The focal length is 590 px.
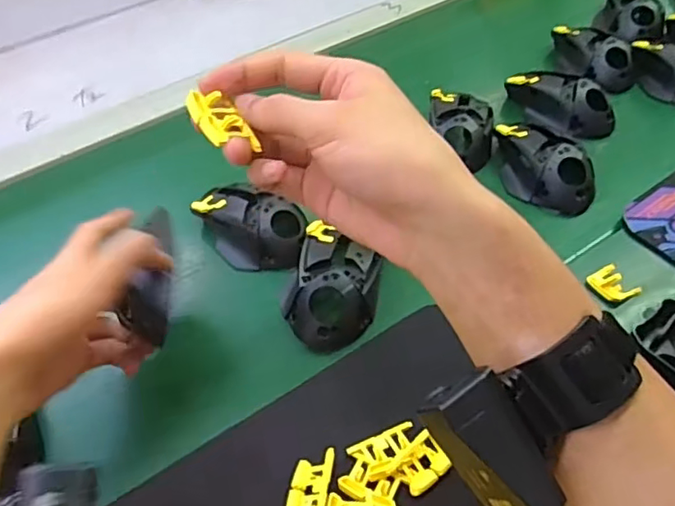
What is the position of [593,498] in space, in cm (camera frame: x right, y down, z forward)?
(11.2, 10.7, 25.7)

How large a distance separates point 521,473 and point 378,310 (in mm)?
207

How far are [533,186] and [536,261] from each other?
26.9 cm

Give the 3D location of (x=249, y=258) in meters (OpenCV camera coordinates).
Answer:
(-0.074, 0.004, 0.494)

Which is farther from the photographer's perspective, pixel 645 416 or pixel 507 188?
pixel 507 188

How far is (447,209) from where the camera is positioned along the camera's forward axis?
26.0cm

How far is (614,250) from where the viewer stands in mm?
465

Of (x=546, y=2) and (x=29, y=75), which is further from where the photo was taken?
(x=546, y=2)

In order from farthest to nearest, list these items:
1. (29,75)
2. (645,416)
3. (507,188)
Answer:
(29,75) → (507,188) → (645,416)

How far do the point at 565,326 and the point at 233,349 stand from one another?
0.27 metres

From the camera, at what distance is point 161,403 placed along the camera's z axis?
43.1 centimetres

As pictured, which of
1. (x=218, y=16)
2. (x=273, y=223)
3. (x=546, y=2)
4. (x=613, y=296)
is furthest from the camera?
(x=546, y=2)

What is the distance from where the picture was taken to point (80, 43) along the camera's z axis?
772 mm

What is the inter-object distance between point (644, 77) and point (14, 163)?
2.176 ft

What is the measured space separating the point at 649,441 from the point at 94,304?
28.2cm

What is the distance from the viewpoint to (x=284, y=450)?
1.424 feet

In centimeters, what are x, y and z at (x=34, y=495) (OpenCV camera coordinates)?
(-13.5, 10.8, 26.2)

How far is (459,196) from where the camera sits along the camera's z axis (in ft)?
0.85

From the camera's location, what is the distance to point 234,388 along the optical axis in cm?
44.4

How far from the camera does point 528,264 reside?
0.26 m

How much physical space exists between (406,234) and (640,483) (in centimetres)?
14.3

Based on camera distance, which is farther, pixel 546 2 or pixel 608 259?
pixel 546 2

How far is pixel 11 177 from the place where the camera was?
0.59 meters
